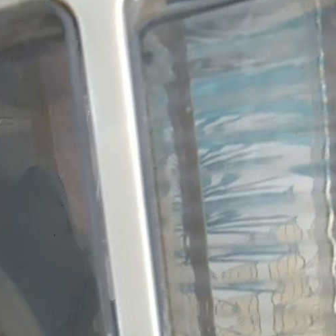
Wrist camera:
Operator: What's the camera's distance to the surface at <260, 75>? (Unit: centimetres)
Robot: about 9.2cm
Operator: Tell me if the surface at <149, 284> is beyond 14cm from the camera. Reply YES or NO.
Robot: NO
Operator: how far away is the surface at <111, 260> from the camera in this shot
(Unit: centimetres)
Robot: about 9.1cm
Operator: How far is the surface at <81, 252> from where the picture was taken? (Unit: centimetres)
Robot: about 9.2cm
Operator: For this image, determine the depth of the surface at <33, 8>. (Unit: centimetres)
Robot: about 8.7cm
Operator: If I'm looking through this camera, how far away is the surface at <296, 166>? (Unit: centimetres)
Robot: about 9.4cm
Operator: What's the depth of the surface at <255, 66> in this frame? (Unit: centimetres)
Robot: about 9.2cm
